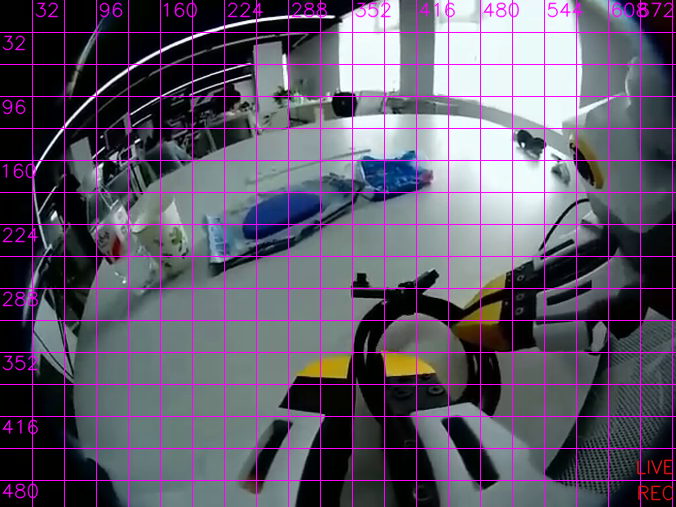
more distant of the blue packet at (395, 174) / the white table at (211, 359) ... blue packet
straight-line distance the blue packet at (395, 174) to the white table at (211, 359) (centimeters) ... 34.5
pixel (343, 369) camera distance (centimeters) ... 9.0
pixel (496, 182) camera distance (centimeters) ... 37.5
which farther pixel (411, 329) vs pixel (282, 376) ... pixel (411, 329)
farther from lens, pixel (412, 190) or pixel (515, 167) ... pixel (515, 167)
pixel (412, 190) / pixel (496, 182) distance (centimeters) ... 21.2
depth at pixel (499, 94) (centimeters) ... 147.8
